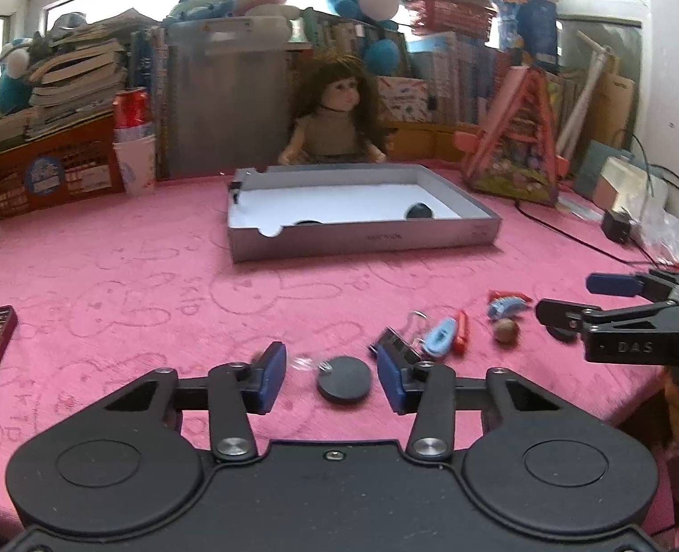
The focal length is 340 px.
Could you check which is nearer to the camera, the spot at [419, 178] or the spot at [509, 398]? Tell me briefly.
The spot at [509, 398], by the look of it.
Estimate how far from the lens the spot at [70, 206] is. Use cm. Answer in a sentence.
I'd estimate 45.5 centimeters.
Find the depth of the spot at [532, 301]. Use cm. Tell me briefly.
27.3 centimeters, roughly.
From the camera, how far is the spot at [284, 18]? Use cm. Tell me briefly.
49.8 centimeters from the camera.
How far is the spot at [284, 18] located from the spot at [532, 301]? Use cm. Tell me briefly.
About 63.3 centimeters, straight-line.
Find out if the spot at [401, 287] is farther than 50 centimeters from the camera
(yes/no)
No
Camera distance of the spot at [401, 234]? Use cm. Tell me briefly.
33.2 centimeters from the camera.
